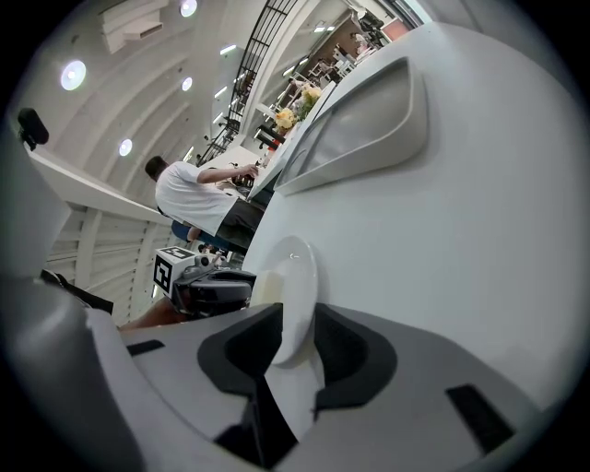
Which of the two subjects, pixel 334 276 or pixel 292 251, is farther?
pixel 292 251

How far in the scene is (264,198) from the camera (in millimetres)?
1016

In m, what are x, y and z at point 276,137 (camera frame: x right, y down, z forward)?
(-0.138, -0.644, 0.802)

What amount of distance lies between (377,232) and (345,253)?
3.4 centimetres

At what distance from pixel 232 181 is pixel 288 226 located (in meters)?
2.00

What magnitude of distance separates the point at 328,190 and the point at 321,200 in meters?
0.02

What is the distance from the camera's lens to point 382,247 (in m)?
0.09

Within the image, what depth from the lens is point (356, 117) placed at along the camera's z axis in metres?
0.17

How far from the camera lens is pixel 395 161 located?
9.3cm

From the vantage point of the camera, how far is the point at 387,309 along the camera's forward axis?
73 mm

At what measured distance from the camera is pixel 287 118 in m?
0.77

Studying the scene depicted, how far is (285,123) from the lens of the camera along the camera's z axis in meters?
0.79

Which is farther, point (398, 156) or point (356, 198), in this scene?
point (356, 198)

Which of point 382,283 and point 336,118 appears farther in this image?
point 336,118

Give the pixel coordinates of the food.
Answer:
(266, 288)

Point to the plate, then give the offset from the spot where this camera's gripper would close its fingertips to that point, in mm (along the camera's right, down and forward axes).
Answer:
(298, 285), offset (8, 3, 45)

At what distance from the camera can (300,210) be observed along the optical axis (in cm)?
23.0

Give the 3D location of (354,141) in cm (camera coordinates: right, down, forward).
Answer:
(7.3, -11.9, 14.9)

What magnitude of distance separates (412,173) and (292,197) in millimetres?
227
